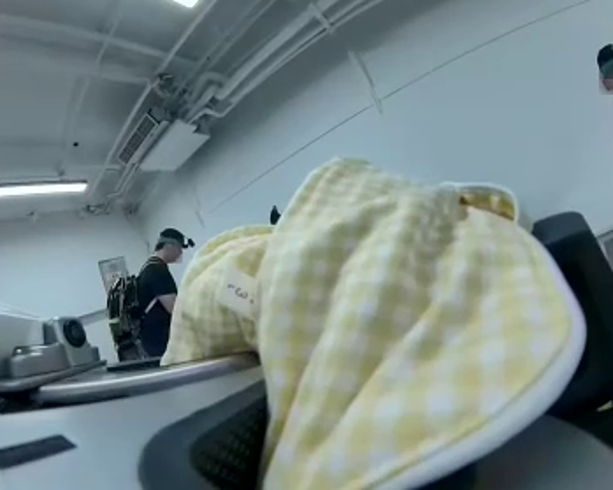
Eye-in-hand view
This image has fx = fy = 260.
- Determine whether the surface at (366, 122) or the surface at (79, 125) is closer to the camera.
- The surface at (366, 122)
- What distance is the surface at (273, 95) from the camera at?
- 2.37 m
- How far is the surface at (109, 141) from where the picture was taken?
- 2.73 m
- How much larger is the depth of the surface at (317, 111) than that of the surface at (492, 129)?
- 0.70 m
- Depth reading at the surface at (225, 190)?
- 2.94 m
